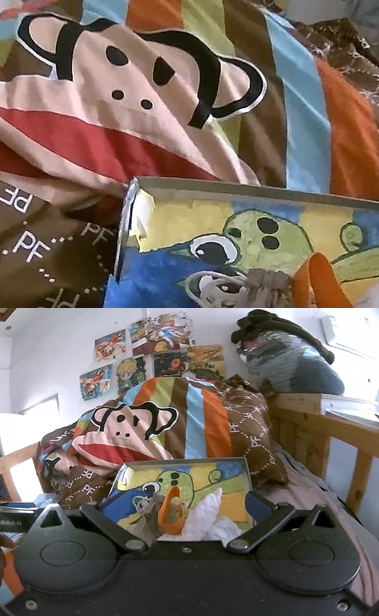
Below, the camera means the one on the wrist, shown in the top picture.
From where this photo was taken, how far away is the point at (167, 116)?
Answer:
roughly 502 mm
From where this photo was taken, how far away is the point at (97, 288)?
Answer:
roughly 385 mm
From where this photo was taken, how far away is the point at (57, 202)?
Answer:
roughly 456 mm
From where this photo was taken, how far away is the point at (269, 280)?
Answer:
roughly 385 mm
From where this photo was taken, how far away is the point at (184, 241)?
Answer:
roughly 454 mm
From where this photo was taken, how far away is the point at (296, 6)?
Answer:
roughly 1255 mm
